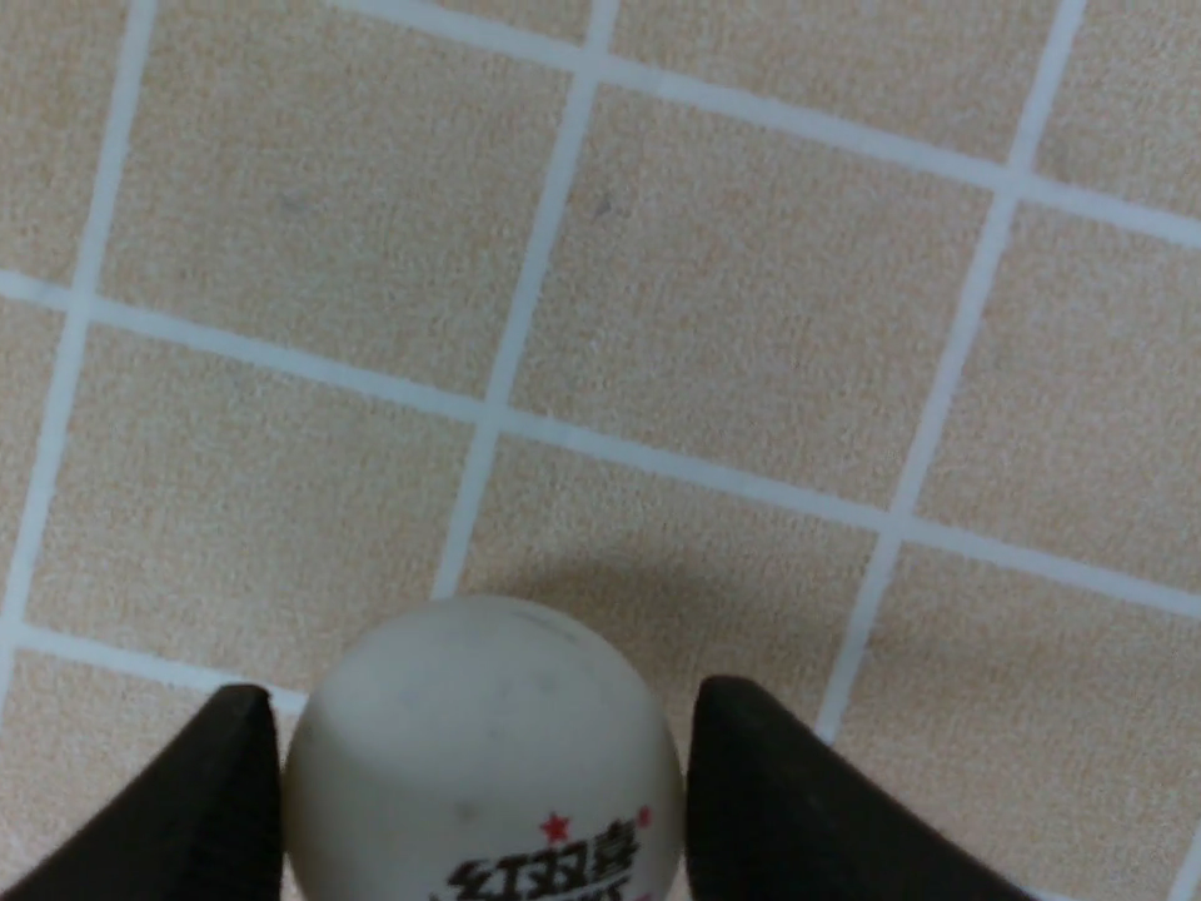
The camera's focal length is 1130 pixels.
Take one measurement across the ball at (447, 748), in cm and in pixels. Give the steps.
Actual span ≈ 3.7 cm
Edges: (289, 748), (674, 748)
Span in pixels = 674 - 289 = 385 px
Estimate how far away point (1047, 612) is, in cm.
13.2
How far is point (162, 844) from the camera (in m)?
0.085
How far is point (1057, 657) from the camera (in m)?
0.133
